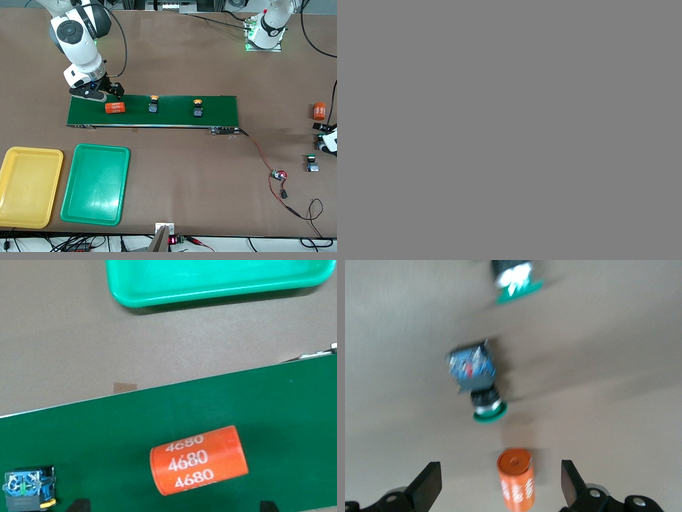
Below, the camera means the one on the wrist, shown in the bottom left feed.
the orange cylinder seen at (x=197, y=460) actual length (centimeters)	6.6
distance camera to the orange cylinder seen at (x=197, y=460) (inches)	8.0
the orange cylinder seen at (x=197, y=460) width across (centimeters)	3.6
